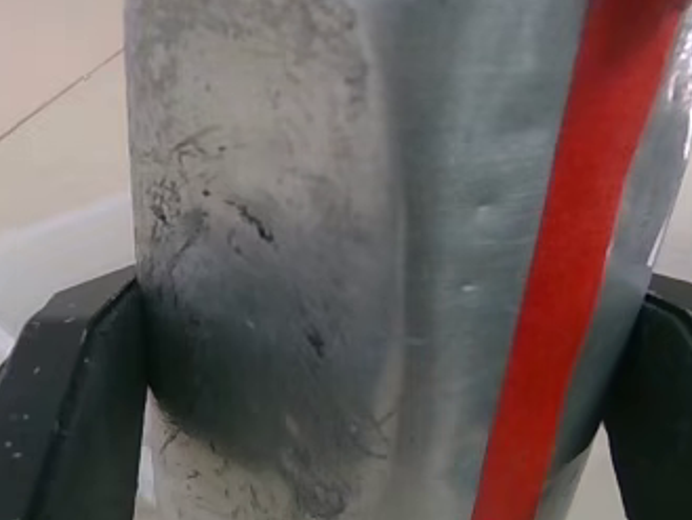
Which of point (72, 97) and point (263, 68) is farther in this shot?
point (72, 97)

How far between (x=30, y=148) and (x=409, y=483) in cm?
32.6

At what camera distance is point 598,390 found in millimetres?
82

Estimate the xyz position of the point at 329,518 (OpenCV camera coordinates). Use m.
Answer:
(-0.002, 0.026, 0.082)

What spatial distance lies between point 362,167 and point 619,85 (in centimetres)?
2.0

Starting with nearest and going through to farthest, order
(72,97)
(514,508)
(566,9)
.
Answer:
(566,9), (514,508), (72,97)

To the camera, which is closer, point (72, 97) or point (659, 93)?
point (659, 93)

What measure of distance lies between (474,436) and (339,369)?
0.53 inches

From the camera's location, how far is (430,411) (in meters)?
0.073

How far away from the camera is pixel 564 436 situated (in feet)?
0.267

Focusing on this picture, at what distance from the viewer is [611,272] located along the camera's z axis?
0.072 m

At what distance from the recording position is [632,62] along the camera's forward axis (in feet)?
0.206

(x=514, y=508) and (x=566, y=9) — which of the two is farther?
(x=514, y=508)

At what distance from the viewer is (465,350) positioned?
70mm

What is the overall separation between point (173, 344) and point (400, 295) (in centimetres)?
2.9

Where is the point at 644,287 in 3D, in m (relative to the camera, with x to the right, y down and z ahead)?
(0.027, 0.002, 0.078)

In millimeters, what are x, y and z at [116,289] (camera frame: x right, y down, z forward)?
(-25, 3, 88)

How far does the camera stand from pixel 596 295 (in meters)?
0.072

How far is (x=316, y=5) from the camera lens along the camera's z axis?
62 mm

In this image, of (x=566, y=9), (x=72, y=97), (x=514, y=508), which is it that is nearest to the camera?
(x=566, y=9)

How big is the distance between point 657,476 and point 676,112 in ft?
0.119

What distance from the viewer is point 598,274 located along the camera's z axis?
7.1cm
